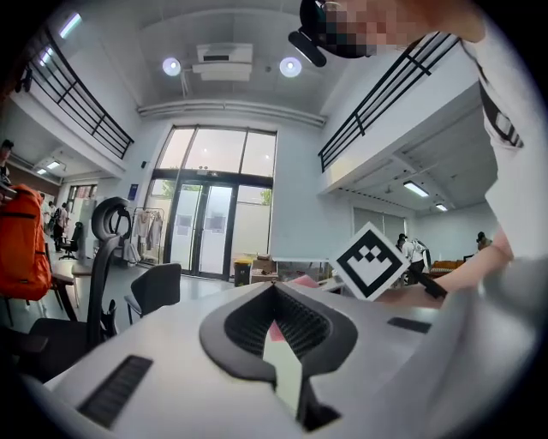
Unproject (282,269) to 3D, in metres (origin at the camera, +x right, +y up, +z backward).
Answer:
(0.208, -1.004, -2.491)

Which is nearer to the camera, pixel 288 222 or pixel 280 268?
pixel 280 268

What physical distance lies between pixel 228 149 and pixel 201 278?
3.55 m

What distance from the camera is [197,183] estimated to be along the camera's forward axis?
308.1cm

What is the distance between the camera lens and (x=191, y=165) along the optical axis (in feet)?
10.28

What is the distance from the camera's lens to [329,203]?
3.34m

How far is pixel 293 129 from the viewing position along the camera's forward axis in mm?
3574

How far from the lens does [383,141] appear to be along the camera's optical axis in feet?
4.43

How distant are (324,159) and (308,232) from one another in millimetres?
2090

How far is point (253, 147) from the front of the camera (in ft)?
11.66

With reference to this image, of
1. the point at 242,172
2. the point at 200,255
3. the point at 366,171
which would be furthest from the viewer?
the point at 242,172

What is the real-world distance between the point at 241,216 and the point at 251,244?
2.440 feet

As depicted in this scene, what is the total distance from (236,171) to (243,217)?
4.267ft

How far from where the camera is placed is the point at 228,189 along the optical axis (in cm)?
323.2

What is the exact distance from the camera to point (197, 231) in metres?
2.90

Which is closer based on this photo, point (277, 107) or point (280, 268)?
point (280, 268)

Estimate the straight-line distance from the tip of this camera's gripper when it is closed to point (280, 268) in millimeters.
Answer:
2582

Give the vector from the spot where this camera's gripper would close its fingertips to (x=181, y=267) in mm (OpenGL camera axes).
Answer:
(-755, -342, -784)

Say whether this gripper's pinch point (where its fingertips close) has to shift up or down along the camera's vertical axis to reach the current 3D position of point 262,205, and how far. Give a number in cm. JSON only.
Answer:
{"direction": "up", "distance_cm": 42.3}

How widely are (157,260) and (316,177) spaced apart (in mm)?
4593

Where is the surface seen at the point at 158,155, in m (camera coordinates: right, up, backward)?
(-3.369, 1.900, -2.867)

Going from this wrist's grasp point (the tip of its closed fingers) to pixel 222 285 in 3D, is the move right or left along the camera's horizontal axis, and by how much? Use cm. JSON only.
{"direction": "left", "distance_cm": 112.2}

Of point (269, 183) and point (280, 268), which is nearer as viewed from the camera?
point (280, 268)

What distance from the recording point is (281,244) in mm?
2966

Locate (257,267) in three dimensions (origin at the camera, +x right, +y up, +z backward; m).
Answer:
(-0.302, -0.939, -2.461)

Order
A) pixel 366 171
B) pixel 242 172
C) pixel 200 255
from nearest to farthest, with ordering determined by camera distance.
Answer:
pixel 366 171 → pixel 200 255 → pixel 242 172

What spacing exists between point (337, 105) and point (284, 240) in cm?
391.0
